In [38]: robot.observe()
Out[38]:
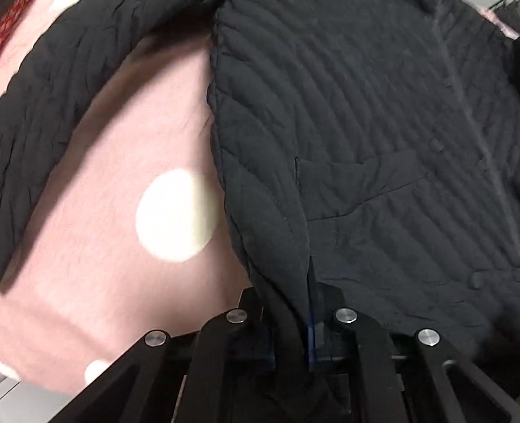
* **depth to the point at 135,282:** 18.7 centimetres
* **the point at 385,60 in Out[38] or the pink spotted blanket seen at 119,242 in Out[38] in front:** the pink spotted blanket seen at 119,242 in Out[38]
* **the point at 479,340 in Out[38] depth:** 15.5 centimetres
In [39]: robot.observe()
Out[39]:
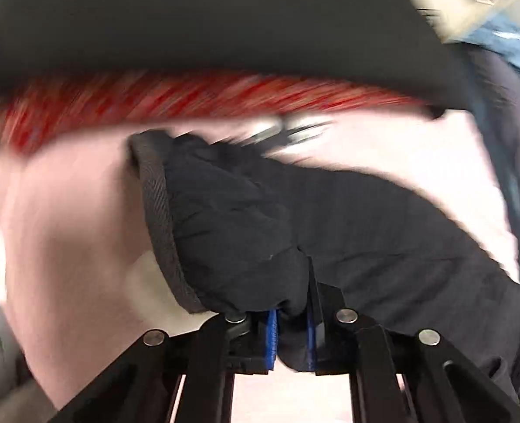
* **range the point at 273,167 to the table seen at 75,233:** 16.0 centimetres
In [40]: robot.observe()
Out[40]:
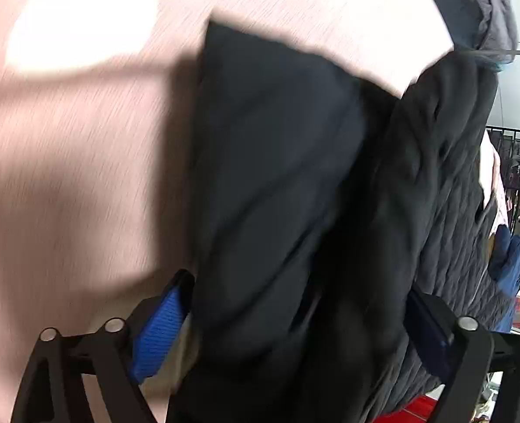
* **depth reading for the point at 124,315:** 10.4 centimetres
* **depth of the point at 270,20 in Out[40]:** 10.8 centimetres
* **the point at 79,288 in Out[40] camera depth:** 9.0 centimetres
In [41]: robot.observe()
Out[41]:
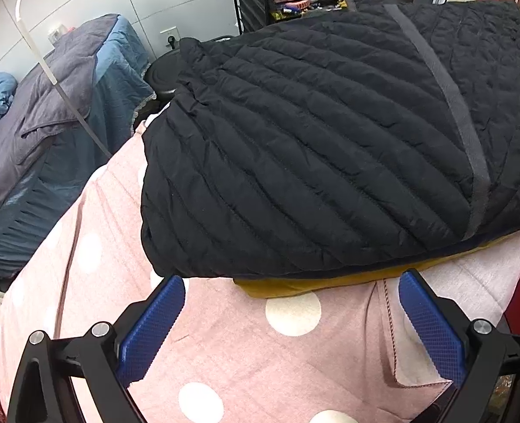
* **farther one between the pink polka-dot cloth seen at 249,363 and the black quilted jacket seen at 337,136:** the pink polka-dot cloth
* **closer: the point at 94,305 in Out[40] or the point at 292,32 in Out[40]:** the point at 94,305 in Out[40]
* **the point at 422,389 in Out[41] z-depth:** 25.1 centimetres
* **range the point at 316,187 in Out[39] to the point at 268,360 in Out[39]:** 16.6 centimetres
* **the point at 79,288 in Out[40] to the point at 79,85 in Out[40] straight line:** 7.9 centimetres
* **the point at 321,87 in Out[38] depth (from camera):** 19.0 centimetres
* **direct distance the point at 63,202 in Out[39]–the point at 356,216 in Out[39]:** 23.5 centimetres
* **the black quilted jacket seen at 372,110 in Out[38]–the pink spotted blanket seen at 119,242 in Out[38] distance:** 23.2 centimetres
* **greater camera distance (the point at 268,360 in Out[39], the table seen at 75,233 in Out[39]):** the table seen at 75,233 in Out[39]
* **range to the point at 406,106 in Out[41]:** 15.8 centimetres
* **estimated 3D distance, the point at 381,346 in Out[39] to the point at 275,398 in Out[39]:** 15.4 centimetres
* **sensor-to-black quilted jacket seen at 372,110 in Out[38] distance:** 19.9 centimetres
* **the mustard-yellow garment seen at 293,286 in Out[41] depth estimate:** 32.1 centimetres
